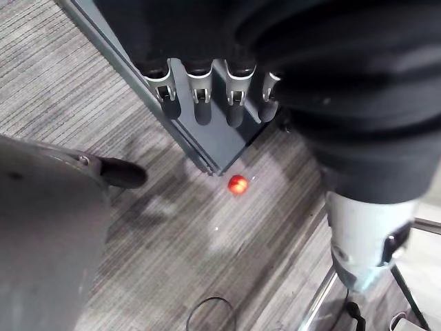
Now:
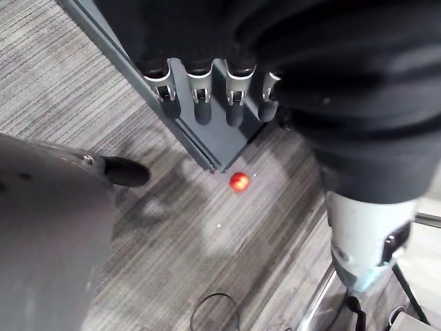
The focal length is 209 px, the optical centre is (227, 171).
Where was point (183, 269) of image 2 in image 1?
[180, 272]
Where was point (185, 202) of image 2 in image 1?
[183, 204]
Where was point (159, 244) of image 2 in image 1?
[155, 246]
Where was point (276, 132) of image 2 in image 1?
[276, 135]
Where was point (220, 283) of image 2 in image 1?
[217, 286]
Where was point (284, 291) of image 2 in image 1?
[283, 295]
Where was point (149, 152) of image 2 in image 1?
[147, 154]
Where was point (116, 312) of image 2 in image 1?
[111, 314]
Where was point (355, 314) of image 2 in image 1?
[355, 320]
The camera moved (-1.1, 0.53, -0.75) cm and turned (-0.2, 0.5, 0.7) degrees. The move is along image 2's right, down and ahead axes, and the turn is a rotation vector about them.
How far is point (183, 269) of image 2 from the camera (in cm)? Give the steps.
In image 1: (180, 272)
Lens distortion: small
Without the rotation = (180, 272) rotated by (0.2, -0.5, -0.7) degrees = (179, 272)
Shift in x = 179 - 183 = -4 px, too small to triangulate
Depth by eye: about 62.9 cm
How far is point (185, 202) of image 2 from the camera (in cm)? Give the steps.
In image 1: (183, 204)
Lens distortion: small
Without the rotation = (183, 204) rotated by (0.2, -0.5, -0.7) degrees = (182, 204)
Shift in x = 182 - 185 = -3 px, too small to triangulate
Depth by eye: about 62.8 cm
